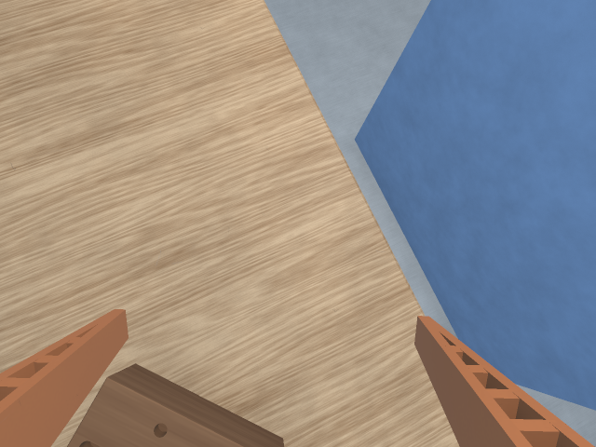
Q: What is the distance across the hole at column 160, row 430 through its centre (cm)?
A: 0.6 centimeters
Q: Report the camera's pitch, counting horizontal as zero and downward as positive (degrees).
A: 77 deg
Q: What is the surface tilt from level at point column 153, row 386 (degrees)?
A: 90 deg
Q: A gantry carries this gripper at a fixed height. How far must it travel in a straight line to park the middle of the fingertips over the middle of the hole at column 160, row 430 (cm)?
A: 7.1 centimeters
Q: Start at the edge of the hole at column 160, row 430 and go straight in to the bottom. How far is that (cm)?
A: 0.8 centimeters
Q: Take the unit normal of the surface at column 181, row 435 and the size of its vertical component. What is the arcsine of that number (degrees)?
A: 90 deg
